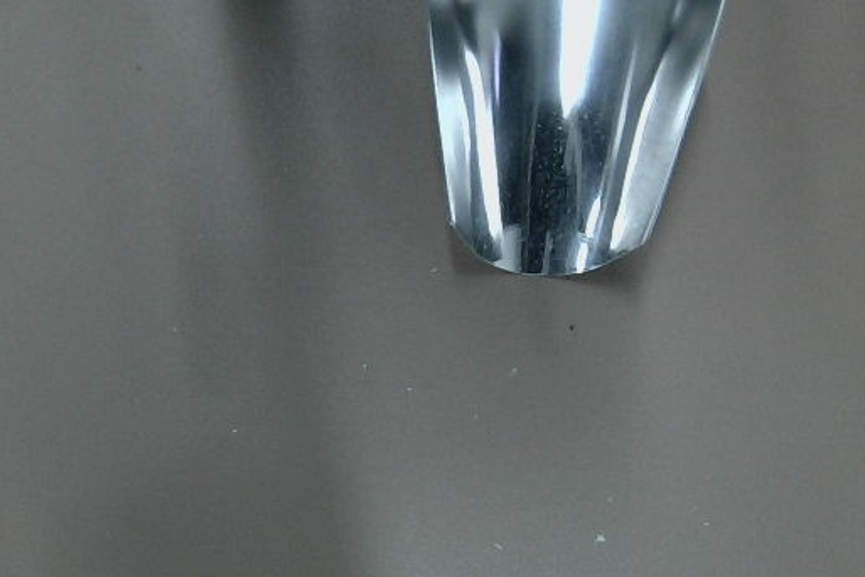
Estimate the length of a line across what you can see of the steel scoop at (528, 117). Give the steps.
Physical span ~ 8.3 cm
Edge pixels: (439, 117), (688, 117)
Span in pixels = 688 - 439 = 249 px
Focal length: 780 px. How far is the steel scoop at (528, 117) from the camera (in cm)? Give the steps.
Distance = focal length * physical span / span in pixels = 780 * 8.3 / 249 = 26.0 cm
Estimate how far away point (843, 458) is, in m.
0.29
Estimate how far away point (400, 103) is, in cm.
28.8
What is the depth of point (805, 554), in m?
0.29
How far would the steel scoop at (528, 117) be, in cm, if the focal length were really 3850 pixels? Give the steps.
Distance = focal length * physical span / span in pixels = 3850 * 8.3 / 249 = 128.3 cm
